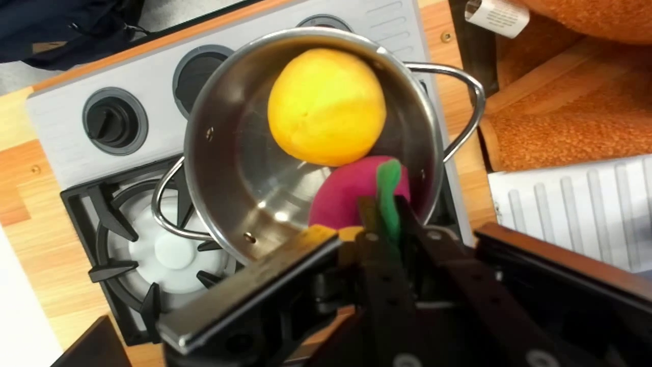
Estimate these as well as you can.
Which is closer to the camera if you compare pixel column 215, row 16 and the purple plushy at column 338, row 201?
The purple plushy at column 338, row 201 is nearer the lens.
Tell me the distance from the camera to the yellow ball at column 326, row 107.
The depth is 6.8 inches.
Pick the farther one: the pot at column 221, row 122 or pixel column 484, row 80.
The more distant is pixel column 484, row 80.
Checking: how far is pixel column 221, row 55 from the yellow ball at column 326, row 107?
About 4.4 inches.
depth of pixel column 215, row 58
The depth is 9.6 inches.
